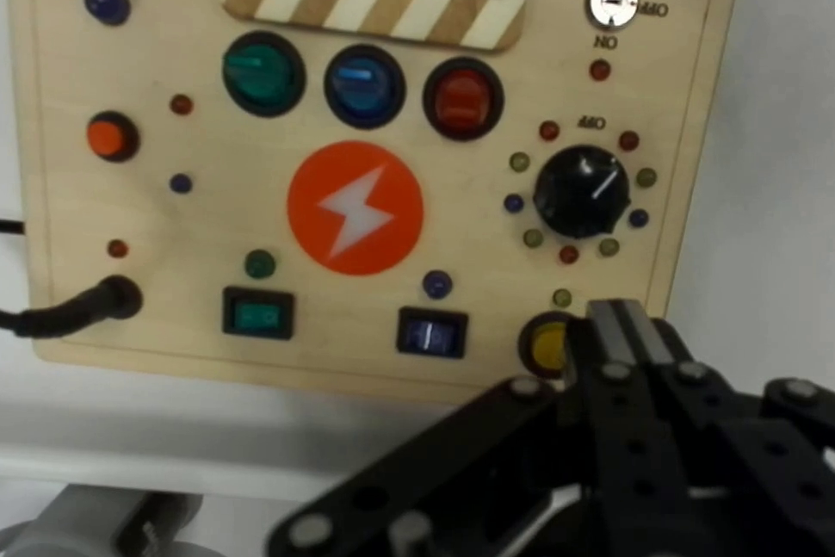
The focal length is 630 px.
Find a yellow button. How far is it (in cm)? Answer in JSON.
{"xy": [547, 340], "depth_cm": 18.8}
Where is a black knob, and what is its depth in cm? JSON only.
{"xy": [582, 189], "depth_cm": 16.4}
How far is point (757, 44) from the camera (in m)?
0.196
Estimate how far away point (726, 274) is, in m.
0.215
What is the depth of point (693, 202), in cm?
20.9
